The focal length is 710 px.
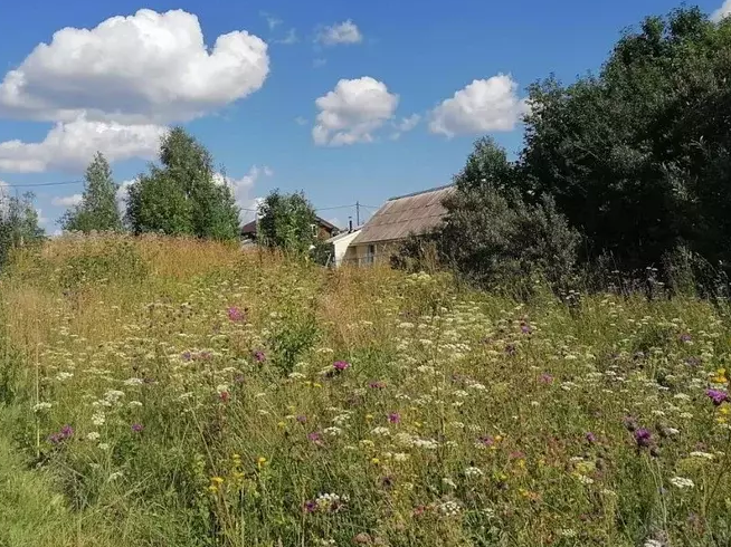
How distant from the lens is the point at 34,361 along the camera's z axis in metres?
6.47

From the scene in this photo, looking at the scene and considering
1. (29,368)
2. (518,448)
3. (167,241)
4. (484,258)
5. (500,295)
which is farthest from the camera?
(167,241)

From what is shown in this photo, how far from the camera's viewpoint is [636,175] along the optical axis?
36.8 feet

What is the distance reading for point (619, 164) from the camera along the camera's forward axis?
438 inches

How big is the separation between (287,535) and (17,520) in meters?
1.65

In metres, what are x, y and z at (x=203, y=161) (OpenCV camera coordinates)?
(-9.15, -6.38, 39.51)

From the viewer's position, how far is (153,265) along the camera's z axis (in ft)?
40.3

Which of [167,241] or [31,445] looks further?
[167,241]

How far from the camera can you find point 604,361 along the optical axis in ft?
16.5

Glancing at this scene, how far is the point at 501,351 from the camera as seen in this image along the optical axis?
4.67 m

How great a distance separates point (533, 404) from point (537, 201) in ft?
31.1

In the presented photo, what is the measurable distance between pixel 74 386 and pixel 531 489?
424 centimetres

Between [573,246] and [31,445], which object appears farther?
[573,246]

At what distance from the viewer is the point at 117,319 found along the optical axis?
25.3ft

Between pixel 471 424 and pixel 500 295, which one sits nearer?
pixel 471 424

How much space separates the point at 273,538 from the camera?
313cm

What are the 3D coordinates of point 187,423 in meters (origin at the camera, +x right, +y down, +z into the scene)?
(-1.10, 0.92, 4.44)

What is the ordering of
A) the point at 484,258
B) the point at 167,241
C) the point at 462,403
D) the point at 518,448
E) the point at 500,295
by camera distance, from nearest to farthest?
1. the point at 518,448
2. the point at 462,403
3. the point at 500,295
4. the point at 484,258
5. the point at 167,241

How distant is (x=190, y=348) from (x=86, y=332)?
2.10m

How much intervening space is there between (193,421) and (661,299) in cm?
535

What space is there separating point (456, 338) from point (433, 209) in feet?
90.0

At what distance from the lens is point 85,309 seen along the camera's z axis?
8.41 meters

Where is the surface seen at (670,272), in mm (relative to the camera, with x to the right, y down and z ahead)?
(3596, -17, 8390)
